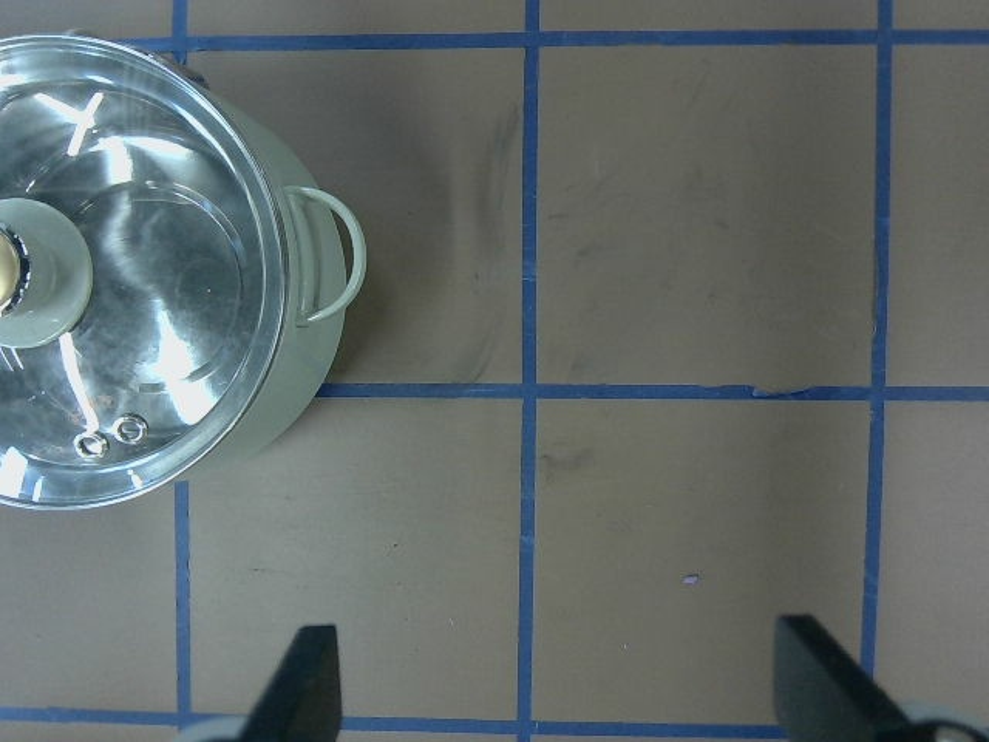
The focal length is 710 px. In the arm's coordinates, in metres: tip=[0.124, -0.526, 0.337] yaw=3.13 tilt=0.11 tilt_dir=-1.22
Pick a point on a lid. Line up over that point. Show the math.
Lid: at (142, 246)
Going straight down, the gripper lands at: (536, 460)
Offset right in the image ≈ -0.220 m
Offset up in the image ≈ 0.133 m
Image right, in the arm's axes = (cos(yaw), sin(yaw)) = (cos(3.13), sin(3.13)) = (-1.000, 0.012)
Image up, in the arm's axes = (-sin(yaw), cos(yaw)) = (-0.012, -1.000)
Move = offset right × image right + offset up × image up = -0.220 × (-1.000, 0.012) + 0.133 × (-0.012, -1.000) = (0.218, -0.136) m
Target = tip + move = (0.124, -0.526) + (0.218, -0.136) = (0.342, -0.662) m
Distance to move = √(0.218² + (-0.136)²) = 0.257 m
Lined up before moving (within 0.02 m)? 0.257 ≥ 0.02, so no
